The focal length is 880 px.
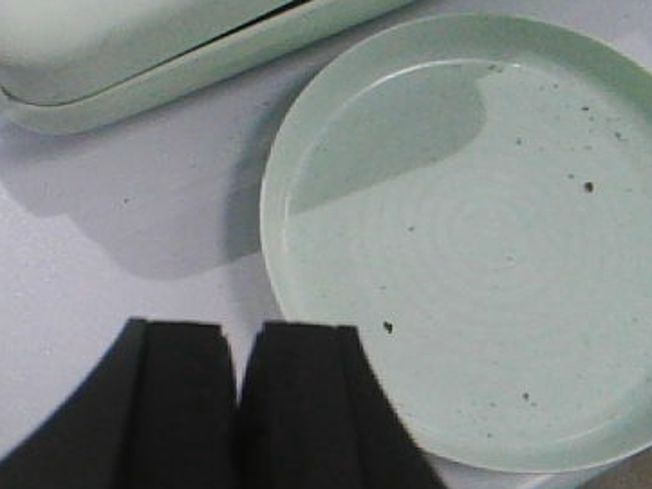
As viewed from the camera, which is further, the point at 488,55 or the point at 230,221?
the point at 488,55

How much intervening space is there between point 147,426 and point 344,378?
23 mm

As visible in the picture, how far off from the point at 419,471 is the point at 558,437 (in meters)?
0.264

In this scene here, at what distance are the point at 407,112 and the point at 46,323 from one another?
0.170 metres

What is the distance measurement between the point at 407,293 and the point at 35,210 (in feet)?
0.499

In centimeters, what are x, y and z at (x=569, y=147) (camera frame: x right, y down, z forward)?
(10.0, -4.0, 37.5)

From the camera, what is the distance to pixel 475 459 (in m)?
0.319

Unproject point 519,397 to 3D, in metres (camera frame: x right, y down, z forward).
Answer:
(0.070, 0.056, 0.339)

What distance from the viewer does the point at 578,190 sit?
368mm

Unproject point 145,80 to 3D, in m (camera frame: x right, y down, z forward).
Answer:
(-0.065, -0.059, 0.312)

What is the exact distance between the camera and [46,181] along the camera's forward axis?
35.5cm

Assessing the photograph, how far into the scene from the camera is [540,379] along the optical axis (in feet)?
1.122

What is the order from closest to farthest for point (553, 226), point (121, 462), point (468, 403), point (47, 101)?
point (121, 462) → point (47, 101) → point (468, 403) → point (553, 226)

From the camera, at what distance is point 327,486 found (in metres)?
0.082

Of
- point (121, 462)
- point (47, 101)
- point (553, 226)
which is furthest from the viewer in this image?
point (553, 226)

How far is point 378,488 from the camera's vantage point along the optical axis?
0.083 m

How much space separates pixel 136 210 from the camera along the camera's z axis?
0.354 m

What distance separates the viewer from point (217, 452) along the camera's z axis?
0.088 m

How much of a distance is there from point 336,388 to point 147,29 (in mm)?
216

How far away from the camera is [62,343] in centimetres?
33.4

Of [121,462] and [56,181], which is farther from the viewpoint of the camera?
[56,181]

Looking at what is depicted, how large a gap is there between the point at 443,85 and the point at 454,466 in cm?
15.4

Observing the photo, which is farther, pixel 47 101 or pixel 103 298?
pixel 103 298
